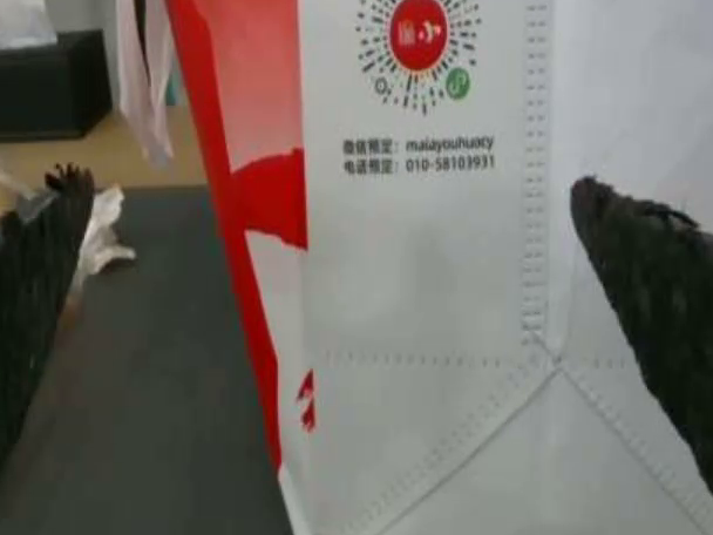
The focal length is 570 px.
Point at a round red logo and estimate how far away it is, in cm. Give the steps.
Pixel: (420, 27)
Edge pixels: (389, 32), (447, 32)
Size in pixels = 447 − 389 = 58 px
Real size ≈ 2.1 cm
Depth = focal length × real size / size in pixels = 570 × 2.1 / 58 = 20.6 cm
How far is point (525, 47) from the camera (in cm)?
21.0
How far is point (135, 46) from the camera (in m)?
0.295
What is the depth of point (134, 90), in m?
0.304
